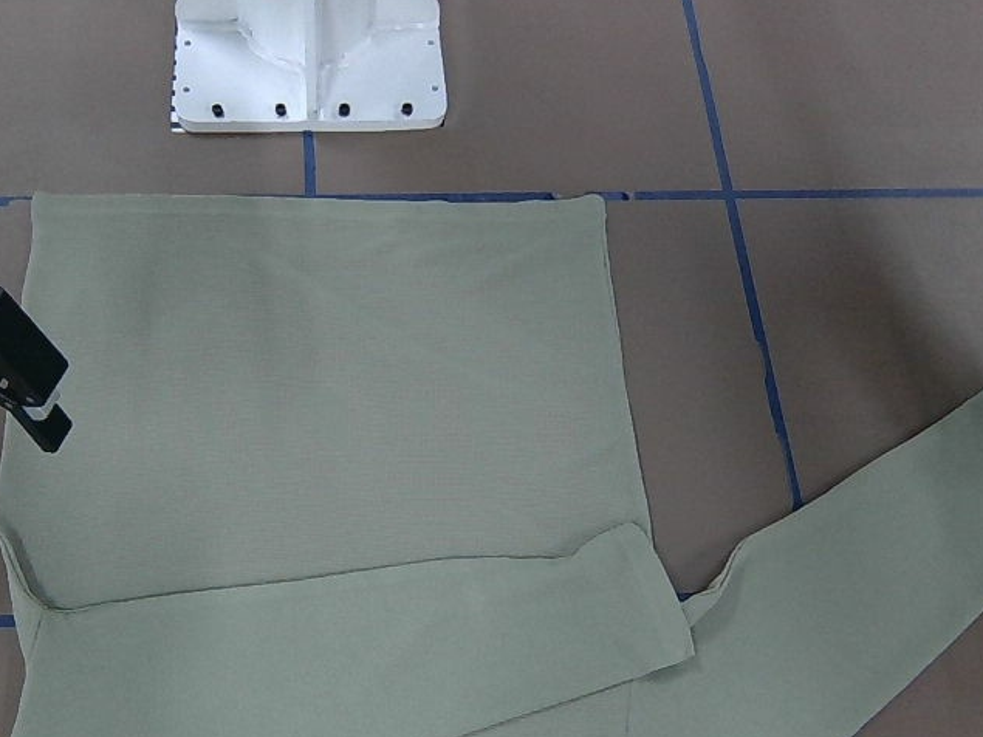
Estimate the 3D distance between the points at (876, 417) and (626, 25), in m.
0.493
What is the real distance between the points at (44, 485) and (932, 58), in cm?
98.9
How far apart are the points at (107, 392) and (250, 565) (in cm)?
19.8
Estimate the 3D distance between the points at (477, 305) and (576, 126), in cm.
23.9
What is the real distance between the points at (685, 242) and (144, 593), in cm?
58.9
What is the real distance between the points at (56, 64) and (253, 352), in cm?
39.1
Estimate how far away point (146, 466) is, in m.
0.878
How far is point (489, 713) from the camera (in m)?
0.799
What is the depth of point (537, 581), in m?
0.833
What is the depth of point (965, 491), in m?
0.898
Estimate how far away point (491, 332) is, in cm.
94.0
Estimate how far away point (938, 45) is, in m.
1.123
